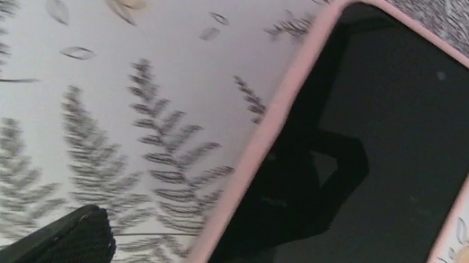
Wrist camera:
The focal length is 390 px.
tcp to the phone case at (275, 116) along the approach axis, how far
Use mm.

The gripper's remaining advance to be level with the phone case at (275, 116) is 33 millimetres.

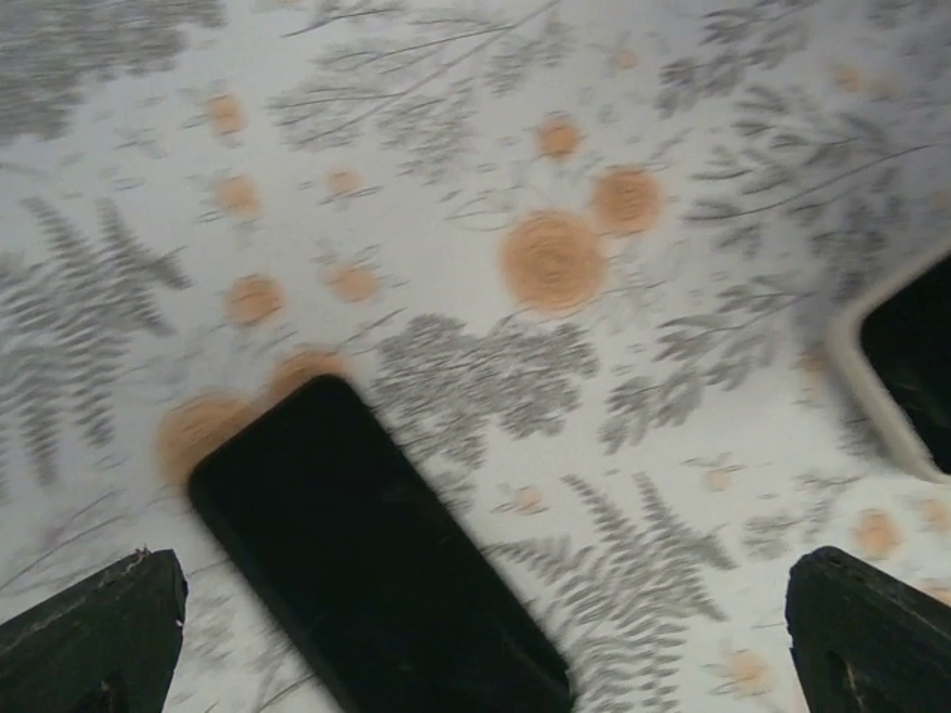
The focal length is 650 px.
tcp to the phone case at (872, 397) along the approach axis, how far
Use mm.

The gripper's remaining advance to be level with the phone case at (872, 397) is 145 millimetres.

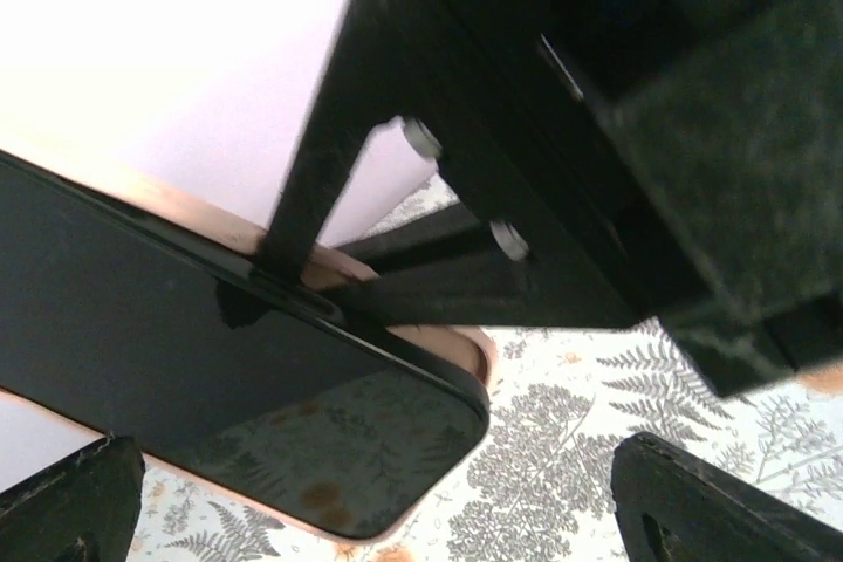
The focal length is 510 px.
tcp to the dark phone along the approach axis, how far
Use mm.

The gripper's remaining advance to be level with the dark phone is 24 millimetres.

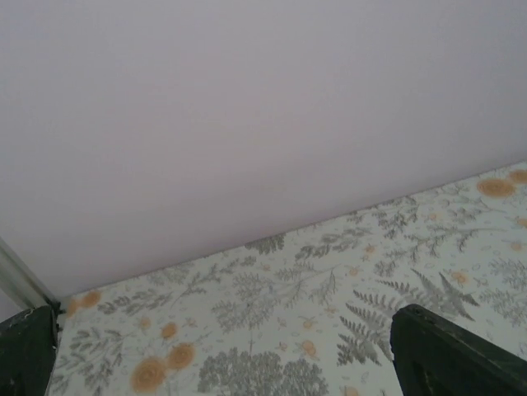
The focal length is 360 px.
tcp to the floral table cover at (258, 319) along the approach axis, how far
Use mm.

The gripper's remaining advance to be level with the floral table cover is 241 millimetres.

